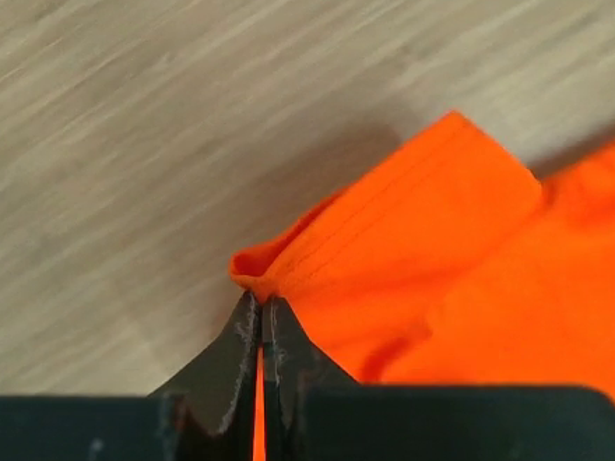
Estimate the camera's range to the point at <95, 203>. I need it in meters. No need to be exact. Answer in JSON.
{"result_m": 0.26}
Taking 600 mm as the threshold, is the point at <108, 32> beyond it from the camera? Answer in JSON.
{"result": false}
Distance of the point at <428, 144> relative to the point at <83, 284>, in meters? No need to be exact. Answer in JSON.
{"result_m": 0.18}
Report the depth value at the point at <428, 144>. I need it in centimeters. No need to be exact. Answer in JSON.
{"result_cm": 20}
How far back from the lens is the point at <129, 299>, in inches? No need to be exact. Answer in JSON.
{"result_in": 11}
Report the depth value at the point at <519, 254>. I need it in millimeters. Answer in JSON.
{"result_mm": 266}
